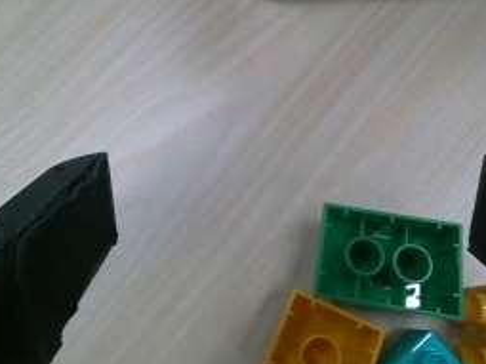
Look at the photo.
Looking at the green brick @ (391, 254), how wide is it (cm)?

approximately 3.1 cm

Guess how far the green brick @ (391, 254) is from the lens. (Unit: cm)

approximately 13.9 cm

